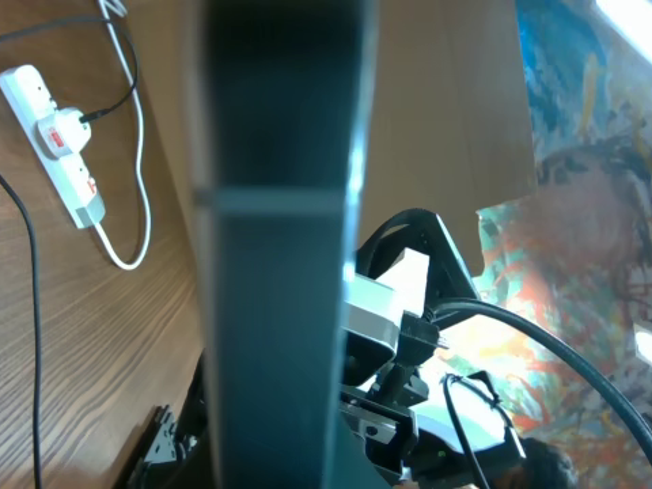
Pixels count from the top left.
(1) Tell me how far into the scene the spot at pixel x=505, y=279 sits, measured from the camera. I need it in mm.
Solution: approximately 2746mm
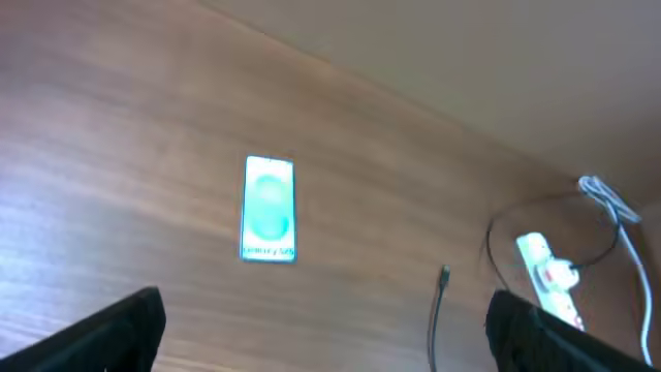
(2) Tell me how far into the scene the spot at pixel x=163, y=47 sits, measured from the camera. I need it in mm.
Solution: approximately 495mm
